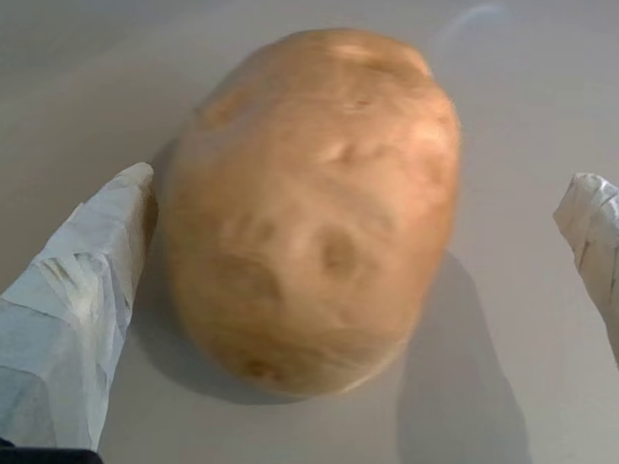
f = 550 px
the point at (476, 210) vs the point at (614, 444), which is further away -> The point at (476, 210).
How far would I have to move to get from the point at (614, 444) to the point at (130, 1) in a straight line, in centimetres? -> About 19.1 cm.
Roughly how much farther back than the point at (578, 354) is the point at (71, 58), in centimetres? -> About 3.7 cm.
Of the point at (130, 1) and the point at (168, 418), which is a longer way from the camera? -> The point at (130, 1).
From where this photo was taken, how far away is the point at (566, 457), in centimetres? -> About 11.3 cm.
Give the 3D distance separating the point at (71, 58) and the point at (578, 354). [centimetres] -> About 16.2 cm.
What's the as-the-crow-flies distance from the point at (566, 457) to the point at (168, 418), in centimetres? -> About 8.0 cm.
